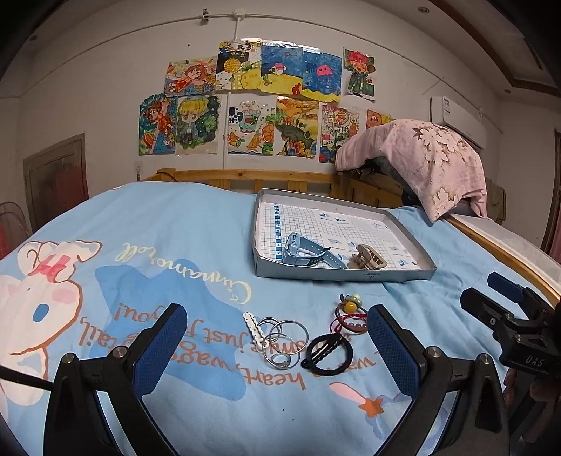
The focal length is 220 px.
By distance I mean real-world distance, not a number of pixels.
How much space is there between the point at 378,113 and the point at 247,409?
157.6 centimetres

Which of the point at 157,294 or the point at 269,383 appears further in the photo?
the point at 157,294

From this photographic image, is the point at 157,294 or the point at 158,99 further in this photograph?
the point at 158,99

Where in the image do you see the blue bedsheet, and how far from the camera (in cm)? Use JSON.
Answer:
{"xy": [210, 225], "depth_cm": 35.8}

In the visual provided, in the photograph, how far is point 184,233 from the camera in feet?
1.032

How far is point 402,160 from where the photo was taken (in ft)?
2.104

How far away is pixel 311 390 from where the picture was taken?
0.167 meters

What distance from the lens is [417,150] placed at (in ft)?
1.922

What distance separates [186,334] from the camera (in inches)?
7.16

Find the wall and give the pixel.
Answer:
(105,88)

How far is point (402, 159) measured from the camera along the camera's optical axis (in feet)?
2.097

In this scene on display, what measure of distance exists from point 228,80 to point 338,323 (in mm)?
1280

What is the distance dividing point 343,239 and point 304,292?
0.572ft

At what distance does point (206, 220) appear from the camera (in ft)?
1.179

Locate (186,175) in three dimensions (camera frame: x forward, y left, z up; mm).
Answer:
(1106, 513, 390)

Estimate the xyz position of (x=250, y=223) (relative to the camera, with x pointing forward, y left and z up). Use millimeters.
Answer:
(400, 50, 39)

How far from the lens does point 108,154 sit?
97.2cm

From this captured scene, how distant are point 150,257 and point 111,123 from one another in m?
1.336

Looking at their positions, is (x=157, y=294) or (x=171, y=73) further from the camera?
(x=171, y=73)
